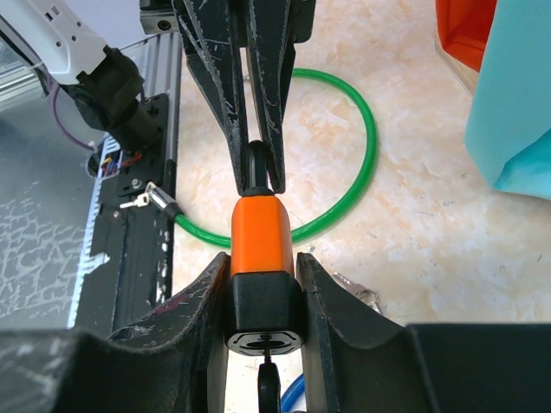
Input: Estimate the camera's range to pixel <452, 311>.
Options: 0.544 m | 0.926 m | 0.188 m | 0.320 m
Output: 0.320 m
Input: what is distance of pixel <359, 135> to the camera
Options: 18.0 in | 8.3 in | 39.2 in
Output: 18.0 in
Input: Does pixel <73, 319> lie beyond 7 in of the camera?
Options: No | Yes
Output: Yes
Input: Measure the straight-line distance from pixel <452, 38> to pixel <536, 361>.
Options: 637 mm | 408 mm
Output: 408 mm
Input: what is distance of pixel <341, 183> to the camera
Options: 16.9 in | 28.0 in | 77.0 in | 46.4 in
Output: 16.9 in
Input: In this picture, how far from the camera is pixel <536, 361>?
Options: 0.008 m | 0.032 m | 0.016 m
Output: 0.032 m
